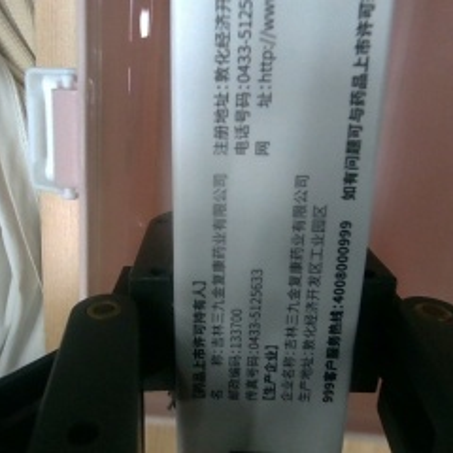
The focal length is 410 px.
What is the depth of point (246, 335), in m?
0.073
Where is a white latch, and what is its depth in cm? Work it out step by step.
Location: (53, 133)
Endpoints: (51, 68), (55, 190)
Size in the image = √((55 − 51)² + (190 − 68)²) = 122 px
Real size ≈ 4.0 cm
Depth = focal length × real size / size in the image = 410 × 4.0 / 122 = 13.4 cm
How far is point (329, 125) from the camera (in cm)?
6.2
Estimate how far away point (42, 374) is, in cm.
7.0
